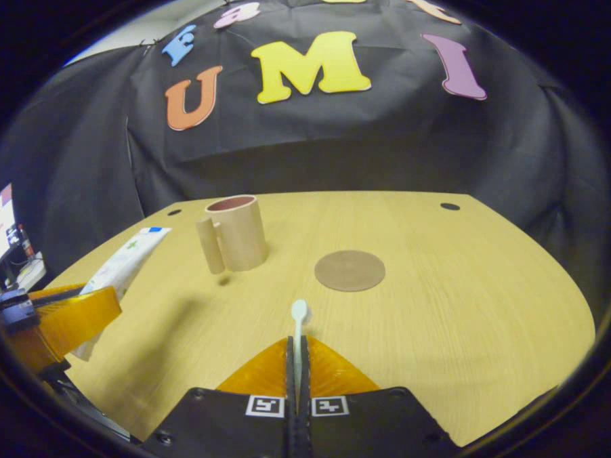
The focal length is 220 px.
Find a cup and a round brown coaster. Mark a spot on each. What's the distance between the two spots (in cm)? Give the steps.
Cup: at (229, 229), depth ≈ 29.0 cm
Round brown coaster: at (349, 269), depth ≈ 29.7 cm
Difference across the image ≈ 17.9 cm
Depth difference = 29.7 - 29.0 = 0.7 cm
Straight-line distance = √(difference across the image² + depth difference²) = √(17.9² + 0.7²) = 17.9 cm
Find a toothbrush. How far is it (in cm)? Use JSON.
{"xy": [301, 315], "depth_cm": 16.0}
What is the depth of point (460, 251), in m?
0.29
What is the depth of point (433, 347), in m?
0.16
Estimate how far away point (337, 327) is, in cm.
21.0
